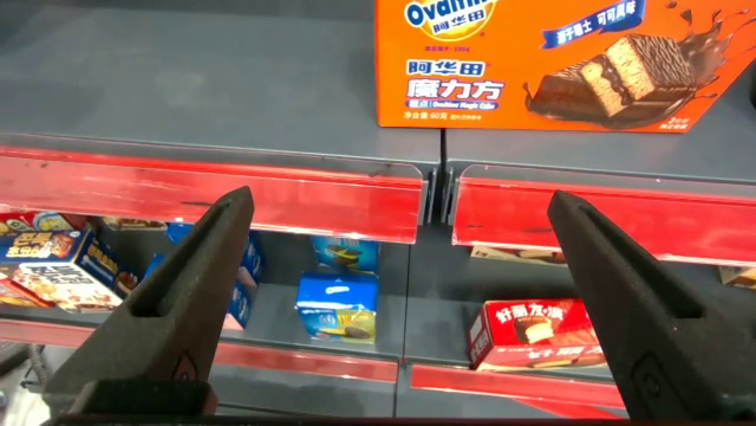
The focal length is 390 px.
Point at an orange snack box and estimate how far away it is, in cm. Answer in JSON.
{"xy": [603, 65], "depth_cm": 18.2}
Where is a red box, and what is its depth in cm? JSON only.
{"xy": [528, 333], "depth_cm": 45.1}
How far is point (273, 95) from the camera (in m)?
0.240
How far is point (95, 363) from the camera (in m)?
0.066
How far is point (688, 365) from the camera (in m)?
0.069
